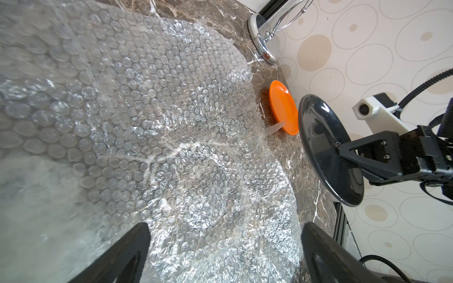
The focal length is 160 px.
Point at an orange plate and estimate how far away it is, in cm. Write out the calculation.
Position in the image: (284, 108)
Endpoints: (272, 81), (295, 135)
Apparent span = sqrt((295 - 272)^2 + (135 - 81)^2) = 59 px
True span: about 15.0 cm
Depth = focal length * true span / apparent span = 160 * 15.0 / 59 = 40.7 cm
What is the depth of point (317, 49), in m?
0.54
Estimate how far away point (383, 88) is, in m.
0.46
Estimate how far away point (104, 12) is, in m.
0.18
